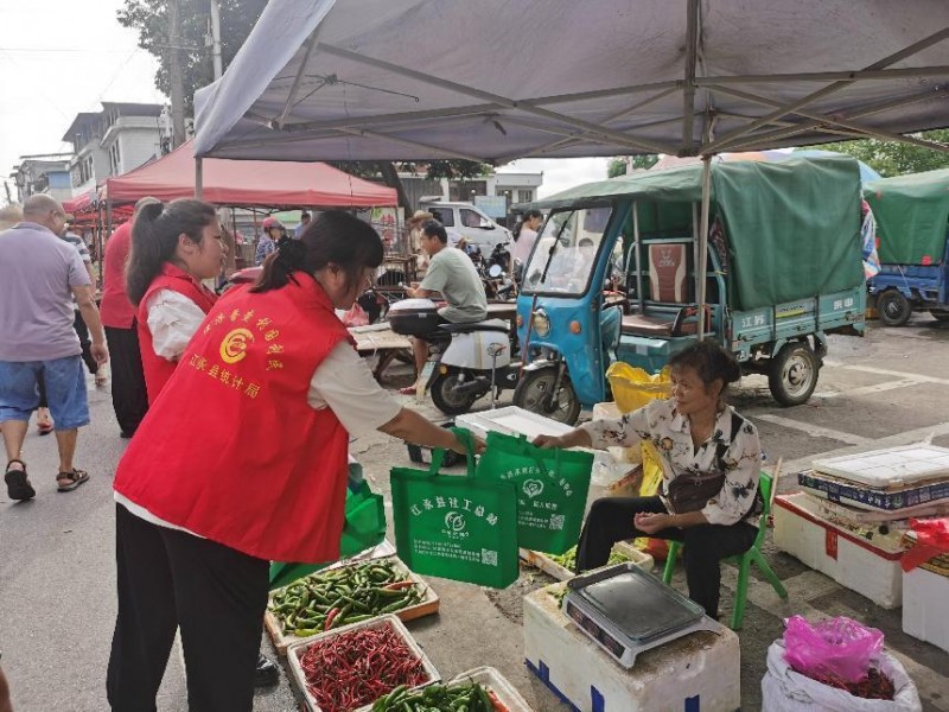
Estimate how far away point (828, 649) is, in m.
2.293
